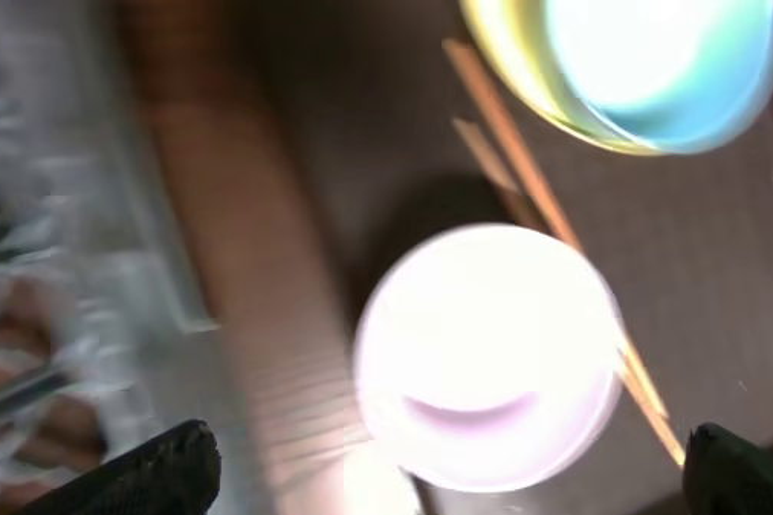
Check whether the brown tray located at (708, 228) sits less than 400mm away from the jaw tips.
Answer:
yes
Check whether the blue bowl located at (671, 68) sits less than 210mm away from the jaw tips.
Answer:
no
Check whether the chopstick located at (463, 55) sits less than 390mm away from the jaw tips.
Answer:
yes
